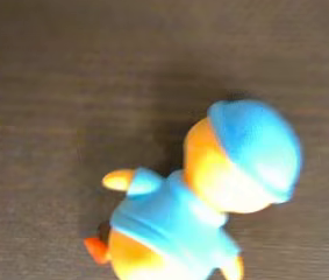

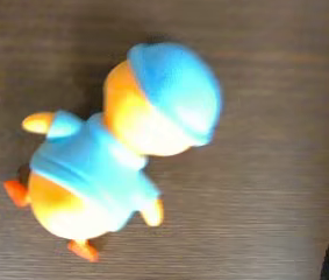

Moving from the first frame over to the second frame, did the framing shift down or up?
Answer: down
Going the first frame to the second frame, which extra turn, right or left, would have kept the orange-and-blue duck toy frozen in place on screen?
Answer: left
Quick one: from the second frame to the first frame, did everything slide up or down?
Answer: down
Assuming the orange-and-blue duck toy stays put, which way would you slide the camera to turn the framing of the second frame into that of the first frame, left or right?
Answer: left
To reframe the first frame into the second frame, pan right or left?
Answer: right
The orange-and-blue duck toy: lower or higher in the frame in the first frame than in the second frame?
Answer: lower
